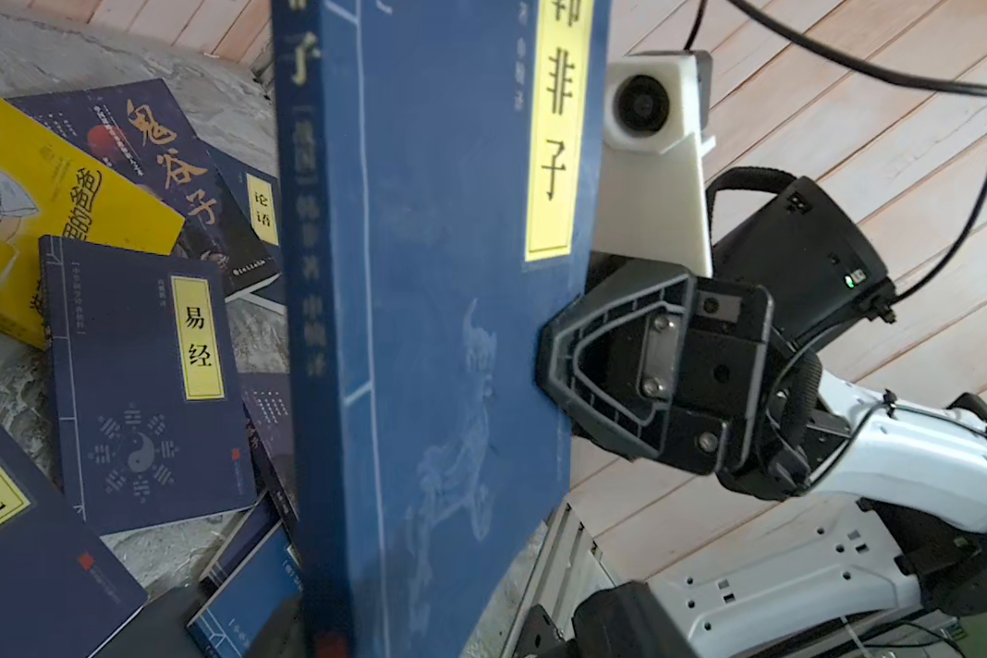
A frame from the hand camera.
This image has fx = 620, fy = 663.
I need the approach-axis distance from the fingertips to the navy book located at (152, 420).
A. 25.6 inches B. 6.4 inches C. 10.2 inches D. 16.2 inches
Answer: C. 10.2 inches
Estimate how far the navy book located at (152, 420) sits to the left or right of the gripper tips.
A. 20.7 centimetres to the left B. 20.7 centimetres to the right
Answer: A. 20.7 centimetres to the left
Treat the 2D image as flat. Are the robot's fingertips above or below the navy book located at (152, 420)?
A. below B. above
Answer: A. below
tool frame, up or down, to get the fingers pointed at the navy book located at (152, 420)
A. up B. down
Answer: B. down
